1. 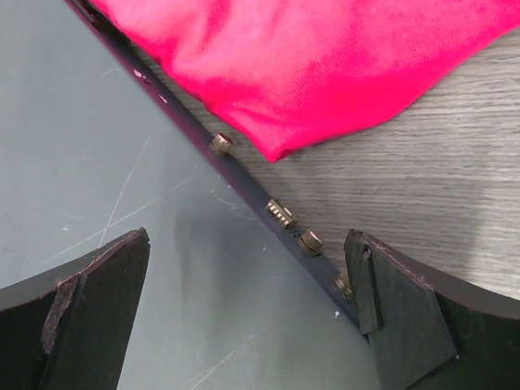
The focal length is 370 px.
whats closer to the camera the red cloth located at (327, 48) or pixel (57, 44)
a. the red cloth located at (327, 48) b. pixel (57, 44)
a.

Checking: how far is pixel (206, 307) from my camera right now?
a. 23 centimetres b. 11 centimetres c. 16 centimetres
c.

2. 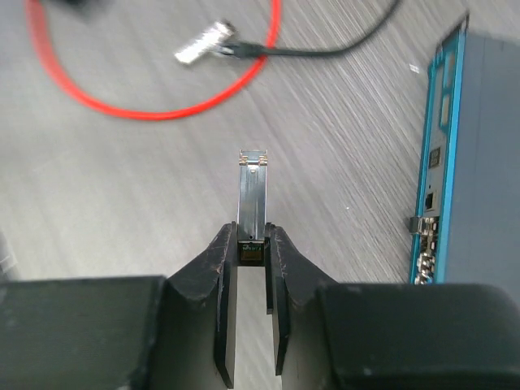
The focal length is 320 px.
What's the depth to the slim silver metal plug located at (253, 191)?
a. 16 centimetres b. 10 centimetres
a.

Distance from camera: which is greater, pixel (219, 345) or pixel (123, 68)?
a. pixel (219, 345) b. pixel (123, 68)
b.

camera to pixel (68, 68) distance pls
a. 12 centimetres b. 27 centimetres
b.

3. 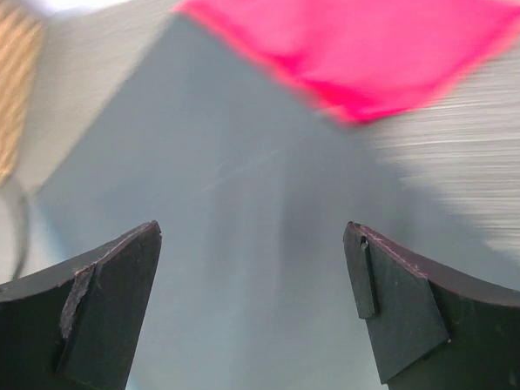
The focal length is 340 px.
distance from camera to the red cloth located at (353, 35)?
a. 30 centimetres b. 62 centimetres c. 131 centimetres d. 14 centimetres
a.

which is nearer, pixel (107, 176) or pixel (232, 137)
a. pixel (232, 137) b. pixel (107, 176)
a.

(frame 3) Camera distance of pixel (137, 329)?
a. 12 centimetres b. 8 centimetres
a.

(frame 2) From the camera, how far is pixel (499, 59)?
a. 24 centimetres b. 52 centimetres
a.

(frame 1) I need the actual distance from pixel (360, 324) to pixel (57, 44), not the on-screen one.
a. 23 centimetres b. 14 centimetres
a.

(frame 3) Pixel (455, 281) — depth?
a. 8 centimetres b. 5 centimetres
a.

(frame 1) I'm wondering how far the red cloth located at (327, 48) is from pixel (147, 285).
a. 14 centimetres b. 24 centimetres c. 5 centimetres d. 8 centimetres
a.

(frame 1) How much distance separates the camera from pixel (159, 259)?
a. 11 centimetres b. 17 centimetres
b.

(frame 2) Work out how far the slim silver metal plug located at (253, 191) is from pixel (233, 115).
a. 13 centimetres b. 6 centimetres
a.

